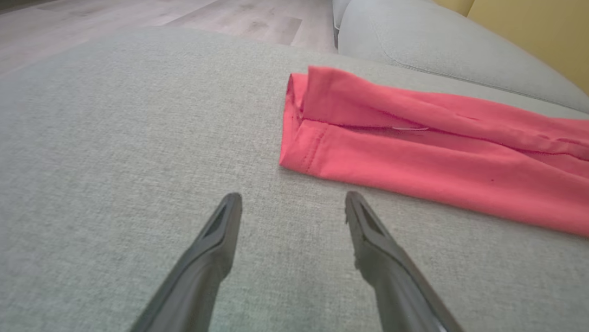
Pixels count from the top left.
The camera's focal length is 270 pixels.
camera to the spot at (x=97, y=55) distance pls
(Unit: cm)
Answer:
Roughly 26.8 centimetres.
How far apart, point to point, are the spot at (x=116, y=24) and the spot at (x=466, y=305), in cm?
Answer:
Roughly 181.5 centimetres.
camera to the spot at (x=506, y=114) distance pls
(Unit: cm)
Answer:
Roughly 23.0 centimetres.
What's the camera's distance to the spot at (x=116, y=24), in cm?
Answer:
Roughly 138.9 centimetres.
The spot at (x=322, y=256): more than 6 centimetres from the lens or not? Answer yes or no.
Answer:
Yes.
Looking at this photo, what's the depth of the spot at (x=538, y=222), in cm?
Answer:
Roughly 16.2 centimetres.
